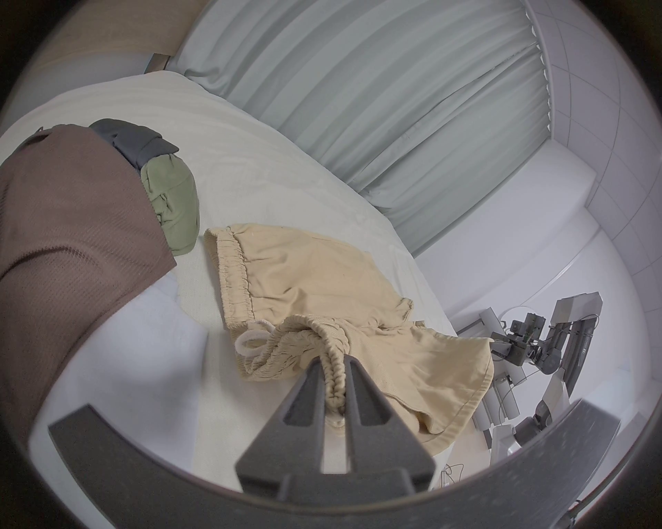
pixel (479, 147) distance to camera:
1.12m
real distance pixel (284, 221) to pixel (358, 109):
1.03m
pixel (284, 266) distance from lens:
0.21m
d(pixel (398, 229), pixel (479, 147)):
1.14m
